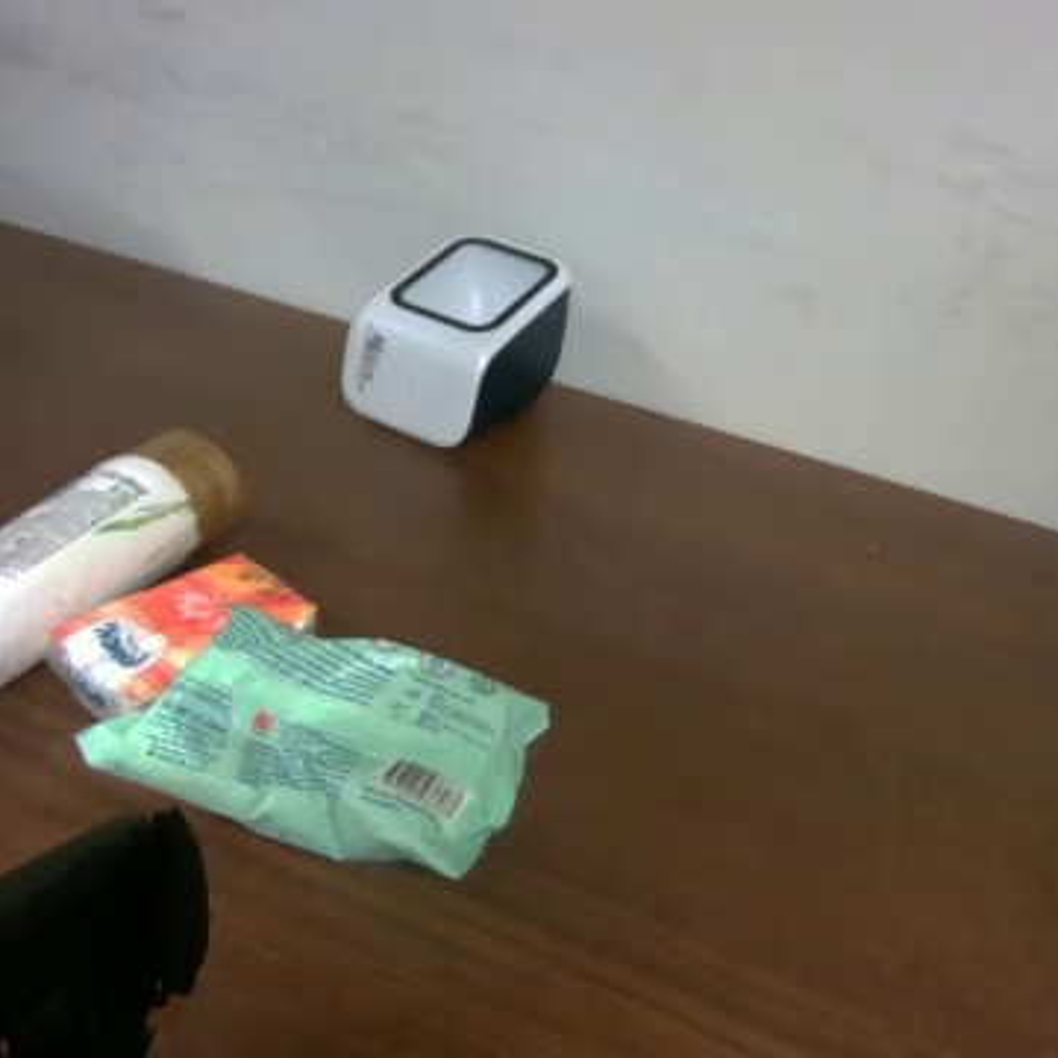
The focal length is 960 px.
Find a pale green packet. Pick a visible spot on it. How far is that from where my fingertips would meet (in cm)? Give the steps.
Where the fingertips would meet: pixel (644, 876), depth ≈ 9.5 cm
Pale green packet: pixel (339, 739), depth ≈ 29.0 cm
Forward = object depth − fingertip depth = 29.0 − 9.5 = 19.5 cm
Right of the fingertips ≈ -9.3 cm
Down from the fingertips ≈ 3.0 cm
Total distance = √(forward² + right² + down²) = √(19.5² + (-9.3)² + 3.0²) = 21.8 cm
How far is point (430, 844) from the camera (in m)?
0.271
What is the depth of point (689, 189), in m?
0.571
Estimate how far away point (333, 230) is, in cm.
65.0
